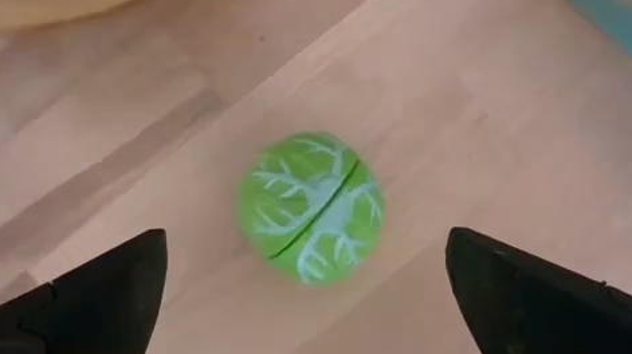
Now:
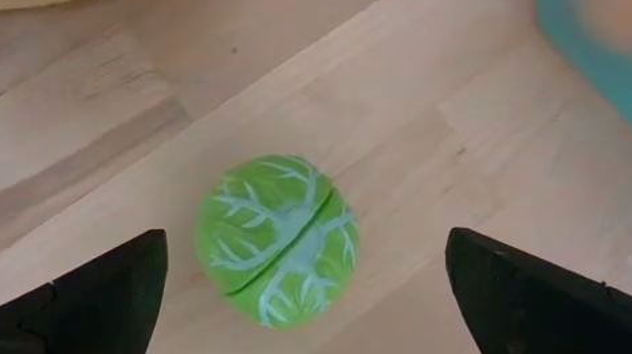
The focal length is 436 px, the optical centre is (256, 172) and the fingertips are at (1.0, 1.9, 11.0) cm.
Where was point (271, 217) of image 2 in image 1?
[303, 188]
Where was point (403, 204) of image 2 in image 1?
[428, 168]
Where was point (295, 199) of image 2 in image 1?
[324, 170]
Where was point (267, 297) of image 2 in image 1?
[304, 257]
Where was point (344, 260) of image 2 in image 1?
[371, 222]
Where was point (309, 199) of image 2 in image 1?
[336, 170]
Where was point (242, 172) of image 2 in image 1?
[276, 149]
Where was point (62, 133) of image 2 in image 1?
[115, 126]
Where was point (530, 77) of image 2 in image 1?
[549, 40]
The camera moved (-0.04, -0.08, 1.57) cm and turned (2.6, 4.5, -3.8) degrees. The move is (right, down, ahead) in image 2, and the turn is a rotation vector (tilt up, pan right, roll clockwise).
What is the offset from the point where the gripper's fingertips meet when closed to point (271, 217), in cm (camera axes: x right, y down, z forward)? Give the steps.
Match in image 1: (303, 188)
Lens distortion: small
With the camera's turn undone = (303, 188) rotated by (-2.6, -4.5, 3.8) degrees = (267, 210)
Shift in y = 210 − 217 = -7 px, too small to triangulate
Estimated depth ≈ 11.8 cm
Right of the camera = (x − centre x) × depth ÷ focal length = (271 − 256) × 11.8 ÷ 436 = 0.4 cm
Down from the camera = (y − centre y) × depth ÷ focal length = (217 − 172) × 11.8 ÷ 436 = 1.2 cm
From the fingertips = (right, down, depth) − fingertips = (0.4, 1.2, 11.8) − (1.0, 1.9, 11.0) = (-0.6, -0.7, 0.8) cm
Would closing now pinch that exact spot? maybe
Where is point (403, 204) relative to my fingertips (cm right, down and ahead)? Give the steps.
Match in image 1: (428, 168)
Lens distortion: small
With the camera's turn undone = (428, 168) rotated by (-2.6, -4.5, 3.8) degrees = (389, 198)
Shift in x = 389 − 403 = -14 px
Pixels from centre = 389 − 256 = 133 px
Depth = (focal length × move right − pixels from centre × move ahead) ÷ shift = (436 × (-0.04) − 133 × 1.57) ÷ (-14) = (-17.44 − 208.81) ÷ (-14) = -226.25 ÷ (-14) = 16.2 cm
Right of the camera = (x − centre x) × depth ÷ focal length = (403 − 256) × 16.2 ÷ 436 = 5.5 cm
Down from the camera = (y − centre y) × depth ÷ focal length = (204 − 172) × 16.2 ÷ 436 = 1.2 cm
From the fingertips = (right, down, depth) − fingertips = (5.5, 1.2, 16.2) − (1.0, 1.9, 11.0) = (4.5, -0.7, 5.2) cm
Would closing now pinch that exact spot? no
